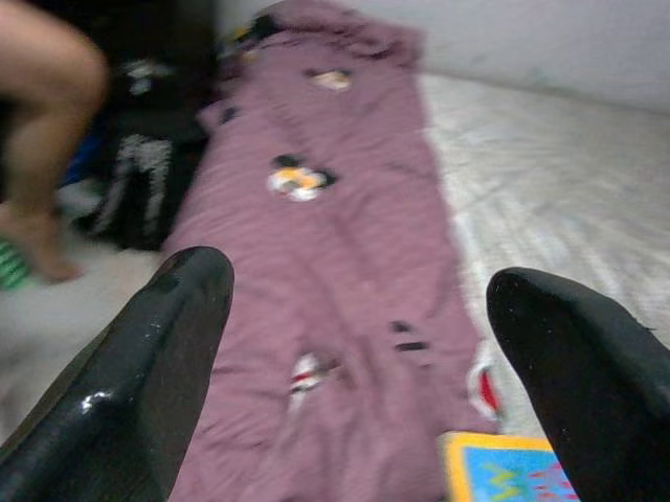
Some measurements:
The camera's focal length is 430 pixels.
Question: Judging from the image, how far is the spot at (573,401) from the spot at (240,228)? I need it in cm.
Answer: 57.7 cm

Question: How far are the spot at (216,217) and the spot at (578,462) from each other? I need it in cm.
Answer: 61.1 cm

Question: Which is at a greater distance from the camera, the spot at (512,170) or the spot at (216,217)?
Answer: The spot at (512,170)

